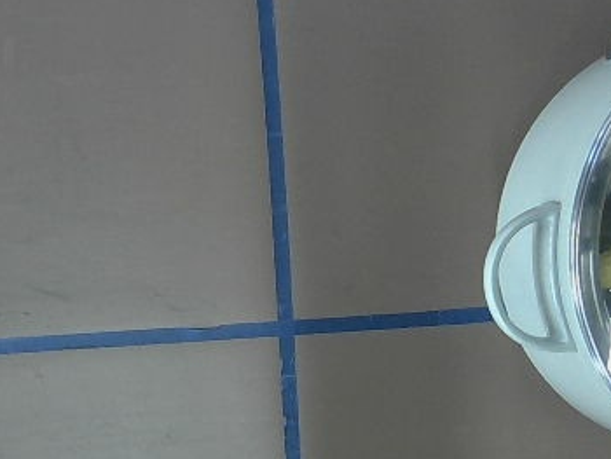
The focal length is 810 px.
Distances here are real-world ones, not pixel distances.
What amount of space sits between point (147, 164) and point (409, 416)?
229 millimetres

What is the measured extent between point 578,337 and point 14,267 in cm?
33.1

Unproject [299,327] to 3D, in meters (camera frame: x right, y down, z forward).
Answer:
(-0.004, 0.062, 0.506)

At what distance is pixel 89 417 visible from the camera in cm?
50.0

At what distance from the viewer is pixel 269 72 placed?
0.50 metres

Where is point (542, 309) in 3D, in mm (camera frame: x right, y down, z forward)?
(118, 40, 406)

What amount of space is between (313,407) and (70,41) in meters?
0.27

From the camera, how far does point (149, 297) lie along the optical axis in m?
0.50

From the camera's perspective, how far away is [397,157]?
508mm

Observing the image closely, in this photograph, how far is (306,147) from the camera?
1.659 ft

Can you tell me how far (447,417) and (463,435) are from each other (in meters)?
0.01

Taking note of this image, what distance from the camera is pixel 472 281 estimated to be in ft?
1.68

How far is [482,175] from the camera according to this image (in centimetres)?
51.1

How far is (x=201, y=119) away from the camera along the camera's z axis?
50.2 cm

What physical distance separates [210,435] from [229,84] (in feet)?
0.72

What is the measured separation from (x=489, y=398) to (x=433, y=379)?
3.8 cm

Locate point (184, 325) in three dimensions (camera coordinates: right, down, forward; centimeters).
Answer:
(-7.6, 6.0, 50.3)

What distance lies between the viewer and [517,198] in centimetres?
46.4
